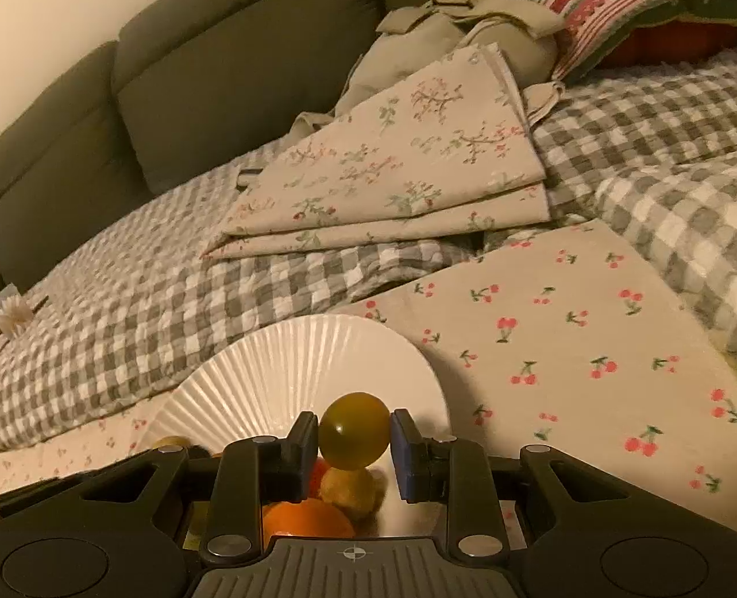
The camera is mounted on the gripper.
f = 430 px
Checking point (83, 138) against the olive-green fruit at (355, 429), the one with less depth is the olive-green fruit at (355, 429).
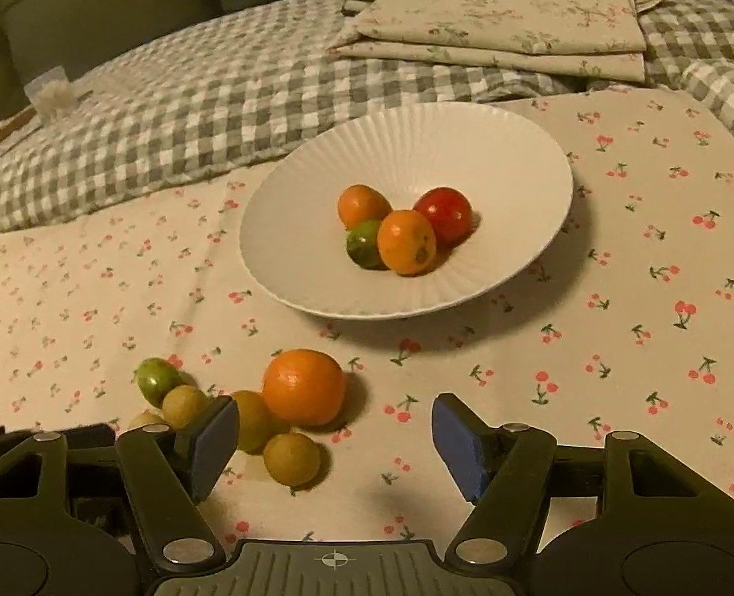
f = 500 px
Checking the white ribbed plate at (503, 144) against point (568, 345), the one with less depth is point (568, 345).
